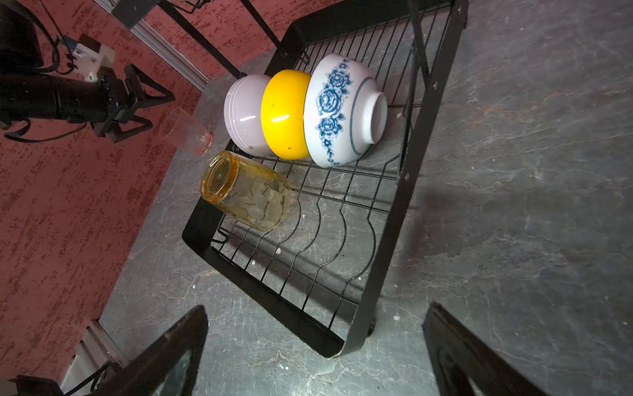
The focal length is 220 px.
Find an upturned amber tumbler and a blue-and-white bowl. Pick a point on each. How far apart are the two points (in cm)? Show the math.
Upturned amber tumbler: pixel (246, 190), depth ≈ 25.8 cm
Blue-and-white bowl: pixel (342, 109), depth ≈ 20.8 cm
Offset in the image plane ≈ 12.6 cm
Depth offset = 25.8 − 20.8 = 5.0 cm
Total distance = √(offset in the image plane² + depth offset²) = √(12.6² + 5.0²) = 13.6 cm
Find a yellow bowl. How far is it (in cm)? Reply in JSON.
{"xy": [284, 113], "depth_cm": 25.7}
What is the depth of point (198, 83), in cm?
77.6
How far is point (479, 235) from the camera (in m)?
0.20
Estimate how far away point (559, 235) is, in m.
0.17
